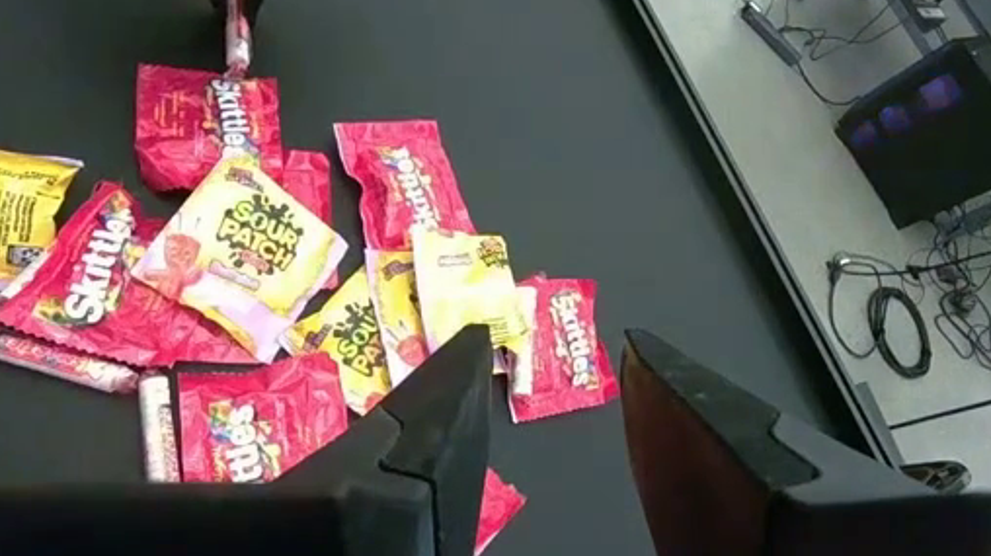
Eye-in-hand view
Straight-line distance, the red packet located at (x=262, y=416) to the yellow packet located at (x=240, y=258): 0.076 m.
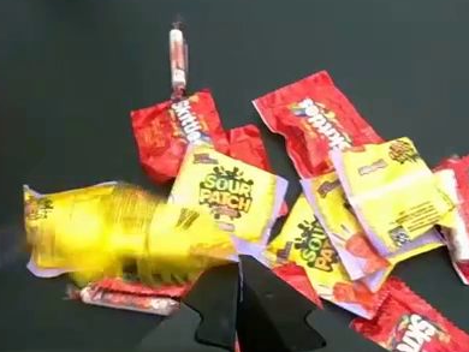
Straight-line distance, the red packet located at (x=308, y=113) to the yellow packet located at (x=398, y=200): 0.098 m.
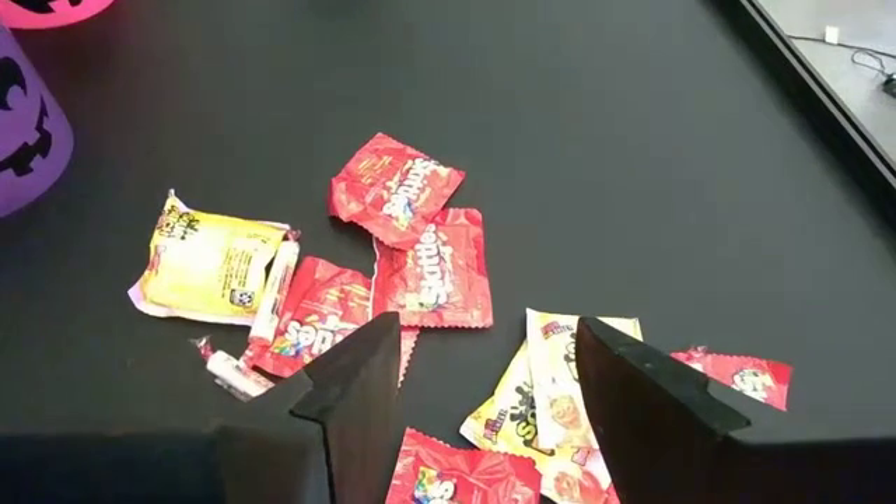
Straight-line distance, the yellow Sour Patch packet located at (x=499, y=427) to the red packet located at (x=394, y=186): 0.162 m.
